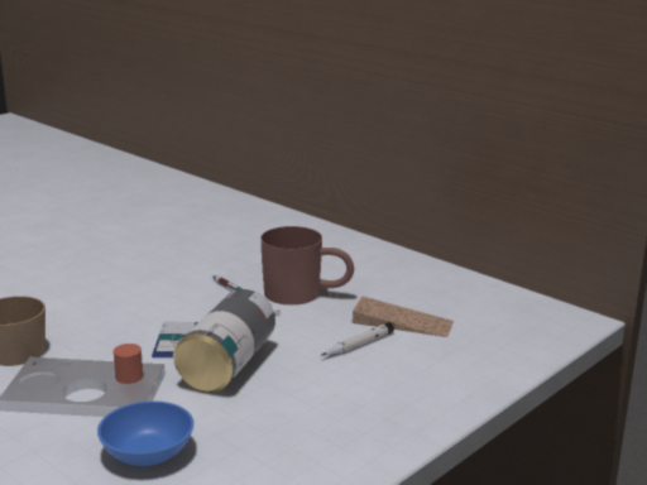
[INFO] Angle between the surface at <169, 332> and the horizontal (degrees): 0
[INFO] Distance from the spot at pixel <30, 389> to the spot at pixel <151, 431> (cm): 14.9
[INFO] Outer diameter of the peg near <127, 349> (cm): 2.8
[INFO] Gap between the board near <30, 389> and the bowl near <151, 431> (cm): 1.9
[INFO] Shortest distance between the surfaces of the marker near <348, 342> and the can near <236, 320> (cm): 6.0
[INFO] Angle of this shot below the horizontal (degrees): 22
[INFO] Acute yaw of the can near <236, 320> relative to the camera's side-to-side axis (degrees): 70
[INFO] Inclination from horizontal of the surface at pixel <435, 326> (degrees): 8
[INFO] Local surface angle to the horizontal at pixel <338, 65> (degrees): 90
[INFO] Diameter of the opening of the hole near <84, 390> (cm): 4.4
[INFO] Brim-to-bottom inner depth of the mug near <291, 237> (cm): 7.3
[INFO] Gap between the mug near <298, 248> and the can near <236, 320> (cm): 9.7
